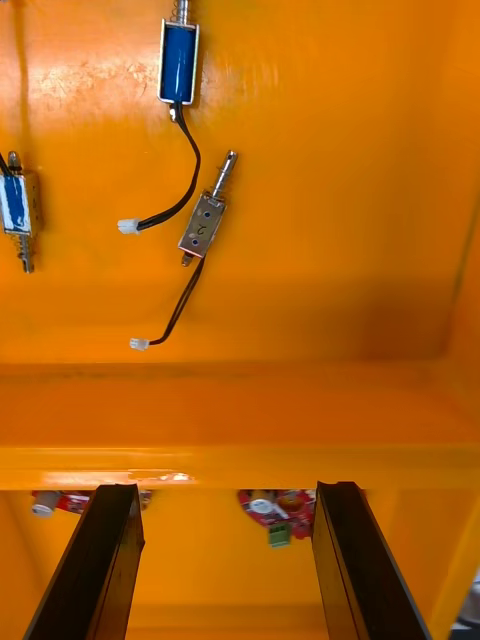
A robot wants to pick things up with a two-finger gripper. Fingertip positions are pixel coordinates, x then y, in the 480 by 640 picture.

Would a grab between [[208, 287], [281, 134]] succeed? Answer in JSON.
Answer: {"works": false, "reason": "slips"}

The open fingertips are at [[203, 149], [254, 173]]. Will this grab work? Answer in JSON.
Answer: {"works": false, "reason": "blocked"}

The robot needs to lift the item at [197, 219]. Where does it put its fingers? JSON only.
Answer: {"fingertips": [[161, 265], [272, 134]]}

